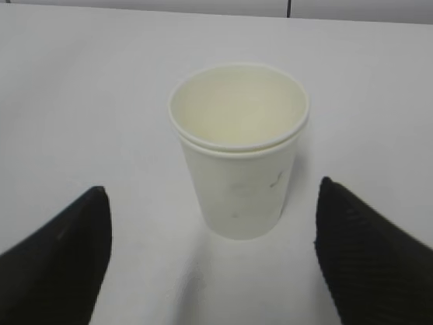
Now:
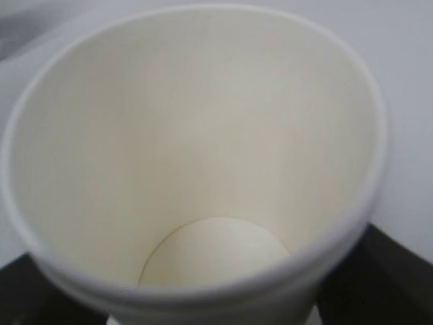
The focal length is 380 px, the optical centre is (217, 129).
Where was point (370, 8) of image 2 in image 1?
[183, 48]
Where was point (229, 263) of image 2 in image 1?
[116, 212]
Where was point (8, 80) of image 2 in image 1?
out of view
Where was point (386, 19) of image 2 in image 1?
[193, 54]
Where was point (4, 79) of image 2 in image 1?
out of view
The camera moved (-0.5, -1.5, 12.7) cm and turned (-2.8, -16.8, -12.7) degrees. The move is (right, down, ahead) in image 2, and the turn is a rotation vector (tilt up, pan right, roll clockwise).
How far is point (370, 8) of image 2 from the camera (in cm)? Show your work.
Match in image 1: (183, 48)
Lens distortion: small
Corrected for the turn = (183, 48) rotated by (2.8, 16.8, 12.7) degrees = (317, 33)
Shift in x = 317 - 370 = -53 px
Pixels from centre = 317 - 217 = 100 px
Depth = (focal length × move right - pixels from centre × move ahead) / shift = (380 × (-0.5) - 100 × 12.7) / (-53) = (-190 - 1270) / (-53) = -1460 / (-53) = 27.5 cm
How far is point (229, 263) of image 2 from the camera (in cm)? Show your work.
Match in image 1: (116, 212)
Lens distortion: small
Corrected for the turn = (116, 212) rotated by (2.8, 16.8, 12.7) degrees = (216, 179)
Shift in y = 179 - 263 = -84 px
Pixels from centre = 179 - 129 = 50 px
Depth = (focal length × move down - pixels from centre × move ahead) / shift = (380 × (-1.5) - 50 × 12.7) / (-84) = (-570 - 635) / (-84) = -1205 / (-84) = 14.3 cm
